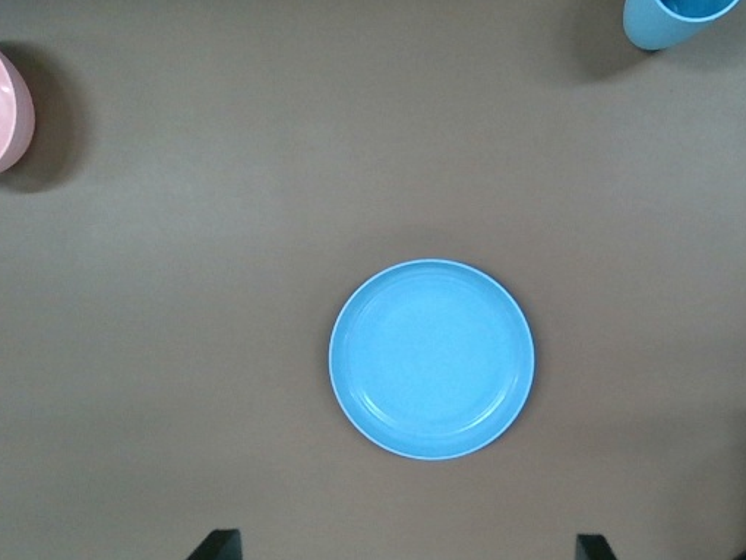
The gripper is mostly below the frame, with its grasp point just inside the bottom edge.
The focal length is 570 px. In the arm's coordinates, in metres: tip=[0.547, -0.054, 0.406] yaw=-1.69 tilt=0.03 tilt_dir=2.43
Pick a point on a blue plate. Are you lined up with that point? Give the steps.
Blue plate: at (433, 353)
Where the gripper would land: (444, 344)
Gap right in the picture ≈ -0.010 m
Gap up in the picture ≈ -0.009 m
Picture right, in the arm's axes = (cos(yaw), sin(yaw)) = (cos(-1.69), sin(-1.69)) = (-0.119, -0.993)
Picture up, in the arm's axes = (-sin(yaw), cos(yaw)) = (0.993, -0.119)
Move = gap right × picture right + gap up × picture up = -0.010 × (-0.119, -0.993) + (-0.009) × (0.993, -0.119) = (-0.008, 0.011) m
New position = tip + move = (0.547, -0.054) + (-0.008, 0.011) = (0.539, -0.043) m
Distance to move = √((-0.008)² + 0.011²) = 0.014 m
Lined up (within 0.02 m)? 0.014 < 0.02, so yes
